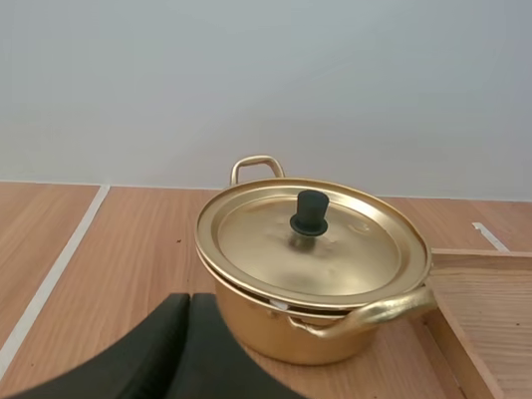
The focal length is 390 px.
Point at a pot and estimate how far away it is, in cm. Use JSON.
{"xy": [307, 319], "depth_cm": 22.5}
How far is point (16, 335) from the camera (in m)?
0.28
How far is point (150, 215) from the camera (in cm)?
43.7
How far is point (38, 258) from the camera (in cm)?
36.3
